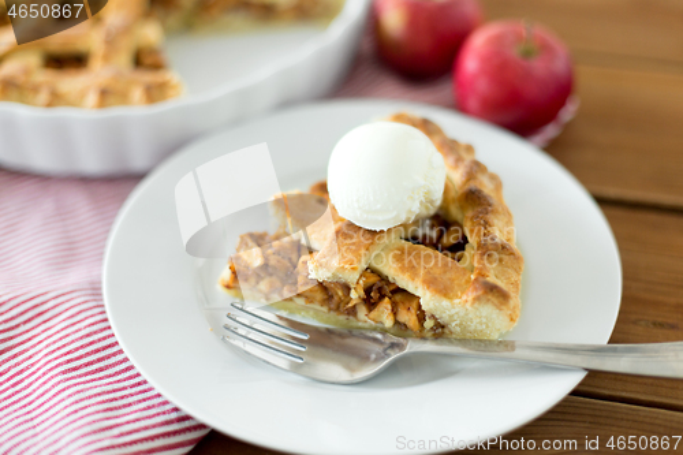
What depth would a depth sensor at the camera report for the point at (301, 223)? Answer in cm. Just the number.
42
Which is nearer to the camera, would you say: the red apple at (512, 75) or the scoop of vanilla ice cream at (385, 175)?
scoop of vanilla ice cream
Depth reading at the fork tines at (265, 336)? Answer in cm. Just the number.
39
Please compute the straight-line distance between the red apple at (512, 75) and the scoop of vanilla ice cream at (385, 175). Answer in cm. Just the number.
15
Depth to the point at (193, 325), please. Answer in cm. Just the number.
39
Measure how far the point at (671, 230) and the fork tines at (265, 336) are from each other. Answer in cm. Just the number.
21
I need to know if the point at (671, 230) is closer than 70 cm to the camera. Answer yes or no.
Yes
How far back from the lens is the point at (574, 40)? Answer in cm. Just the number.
62
